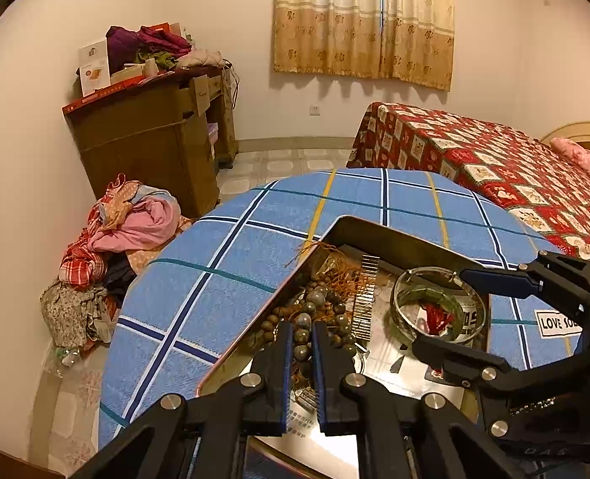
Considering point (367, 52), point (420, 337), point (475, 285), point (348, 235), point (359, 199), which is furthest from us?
point (367, 52)

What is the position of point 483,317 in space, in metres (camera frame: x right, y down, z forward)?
(0.132, 0.052, 0.140)

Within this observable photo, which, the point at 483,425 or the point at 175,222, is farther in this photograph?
the point at 175,222

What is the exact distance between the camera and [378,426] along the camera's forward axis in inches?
2.04

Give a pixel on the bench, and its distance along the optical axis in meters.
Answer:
(220, 267), 0.235 meters

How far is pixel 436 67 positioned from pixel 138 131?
2180 mm

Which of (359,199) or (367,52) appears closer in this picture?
(359,199)

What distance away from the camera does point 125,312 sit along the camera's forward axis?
0.631 ft

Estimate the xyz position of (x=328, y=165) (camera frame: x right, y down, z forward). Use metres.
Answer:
(0.248, -0.565, 1.899)

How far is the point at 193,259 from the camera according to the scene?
0.243 metres

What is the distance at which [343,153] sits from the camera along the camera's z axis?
2094 mm

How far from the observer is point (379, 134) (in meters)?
1.103

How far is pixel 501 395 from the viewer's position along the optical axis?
65 millimetres

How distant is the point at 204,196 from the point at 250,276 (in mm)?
1118

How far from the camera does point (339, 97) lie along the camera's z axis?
1.885 metres

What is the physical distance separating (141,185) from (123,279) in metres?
0.419

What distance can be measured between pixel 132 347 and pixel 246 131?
7.066ft

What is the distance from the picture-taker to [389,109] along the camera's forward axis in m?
0.993
